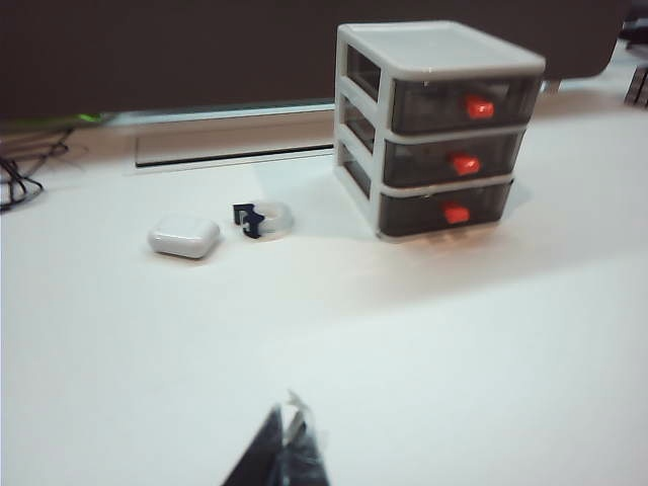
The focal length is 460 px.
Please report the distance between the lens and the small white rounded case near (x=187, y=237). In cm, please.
39.3 centimeters.
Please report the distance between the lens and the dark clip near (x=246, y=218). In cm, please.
42.6 centimeters.
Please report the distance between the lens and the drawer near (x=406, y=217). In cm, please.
41.6 centimeters.
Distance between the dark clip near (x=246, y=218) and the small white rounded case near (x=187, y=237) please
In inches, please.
2.3 inches.
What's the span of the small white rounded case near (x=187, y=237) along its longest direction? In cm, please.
5.7 centimeters.
